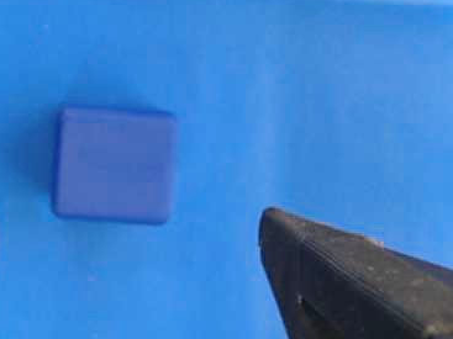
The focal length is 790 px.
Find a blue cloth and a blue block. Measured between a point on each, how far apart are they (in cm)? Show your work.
Blue cloth: pixel (349, 56), depth ≈ 30.4 cm
Blue block: pixel (114, 165), depth ≈ 26.3 cm
Offset across the image ≈ 10.1 cm
Depth offset = 30.4 - 26.3 = 4.1 cm
Distance = sqrt(offset across the image^2 + depth offset^2) = sqrt(10.1^2 + 4.1^2) = 10.9 cm
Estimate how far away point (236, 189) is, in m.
0.31
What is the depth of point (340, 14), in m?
0.30
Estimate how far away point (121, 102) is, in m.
0.30
